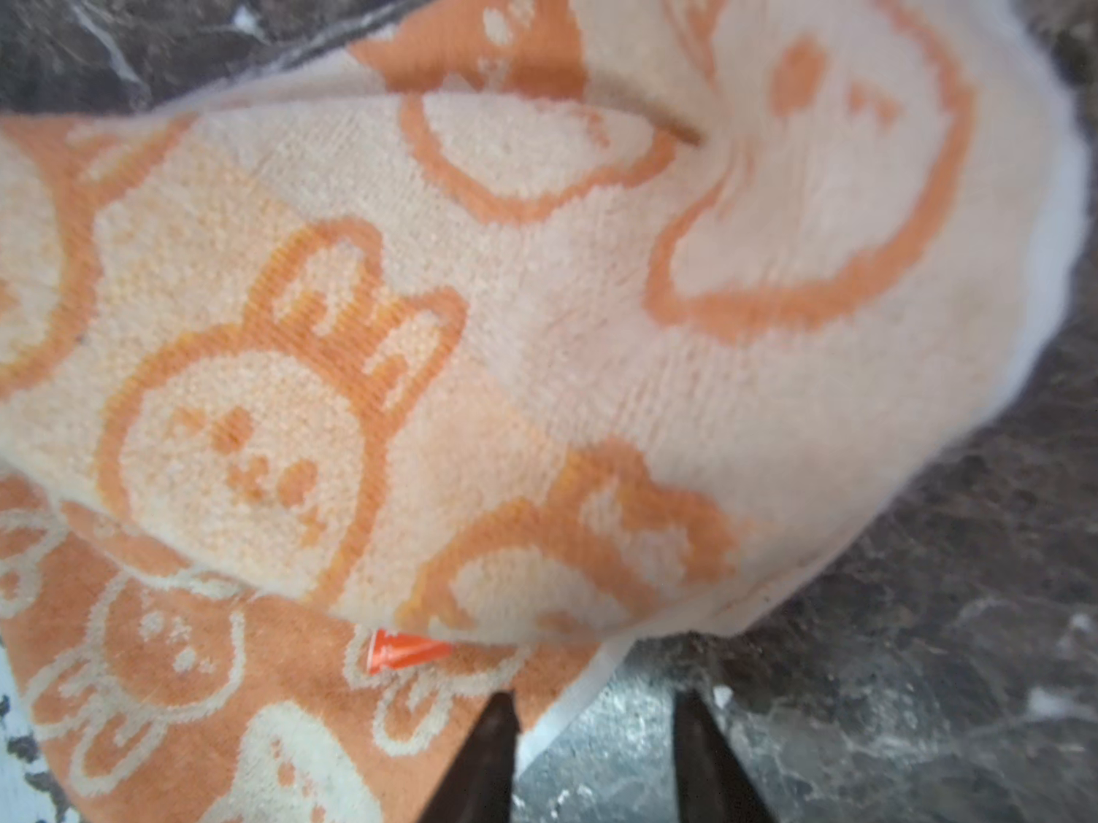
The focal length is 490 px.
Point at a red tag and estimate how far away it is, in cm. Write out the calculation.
Position in the image: (402, 650)
Endpoints: (369, 650), (433, 662)
Size in pixels = √((433 − 369)² + (662 − 650)²) = 65 px
Physical size ≈ 1.6 cm
Distance = focal length × physical size / size in pixels = 490 × 1.6 / 65 = 12.1 cm
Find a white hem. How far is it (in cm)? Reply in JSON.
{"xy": [577, 694], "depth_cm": 12.1}
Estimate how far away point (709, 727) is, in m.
0.081
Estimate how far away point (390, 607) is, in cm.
9.2
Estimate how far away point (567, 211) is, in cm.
9.3
